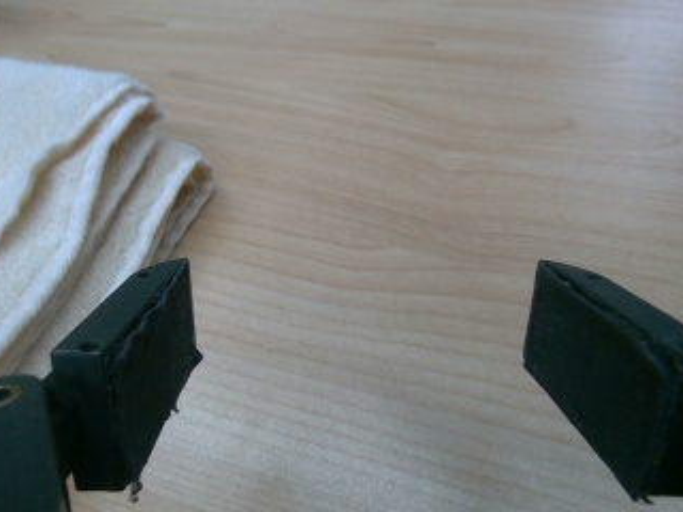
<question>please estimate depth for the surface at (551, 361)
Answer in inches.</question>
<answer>3.4 inches.</answer>
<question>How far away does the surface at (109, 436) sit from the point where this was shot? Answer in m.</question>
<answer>0.064 meters.</answer>
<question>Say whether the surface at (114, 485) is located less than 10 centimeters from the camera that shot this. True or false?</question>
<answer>True.</answer>
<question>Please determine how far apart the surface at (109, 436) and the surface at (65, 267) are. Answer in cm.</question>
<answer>8.9 centimeters.</answer>
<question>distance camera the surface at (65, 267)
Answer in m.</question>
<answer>0.134 meters.</answer>
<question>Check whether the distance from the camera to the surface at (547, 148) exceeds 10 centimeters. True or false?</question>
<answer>True.</answer>
